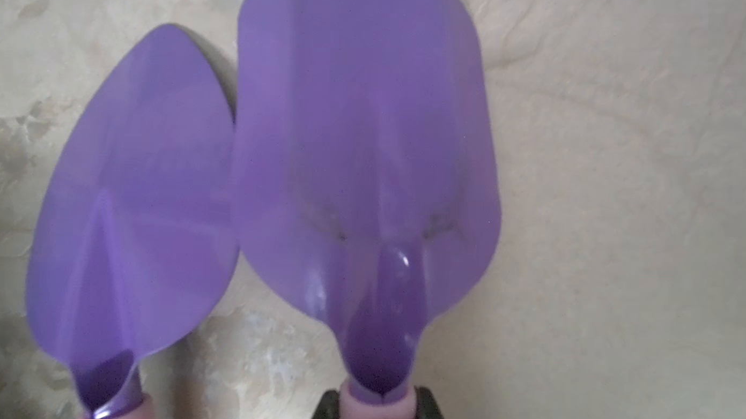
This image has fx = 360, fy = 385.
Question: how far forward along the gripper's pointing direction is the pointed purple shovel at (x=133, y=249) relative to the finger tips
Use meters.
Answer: 0.019 m

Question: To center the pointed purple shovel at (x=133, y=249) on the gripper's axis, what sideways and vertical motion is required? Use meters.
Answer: left by 0.066 m, up by 0.036 m

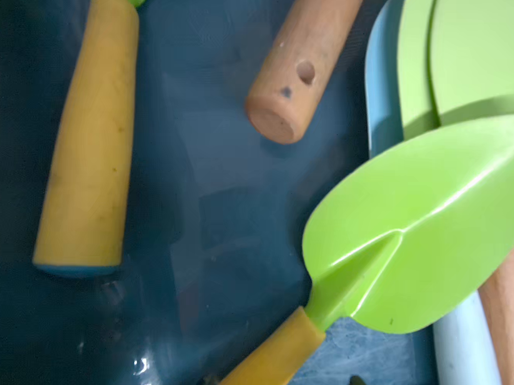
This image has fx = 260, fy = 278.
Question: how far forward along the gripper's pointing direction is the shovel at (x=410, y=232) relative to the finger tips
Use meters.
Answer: 0.025 m

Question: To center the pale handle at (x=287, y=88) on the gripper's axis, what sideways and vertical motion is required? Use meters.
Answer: right by 0.001 m, up by 0.086 m

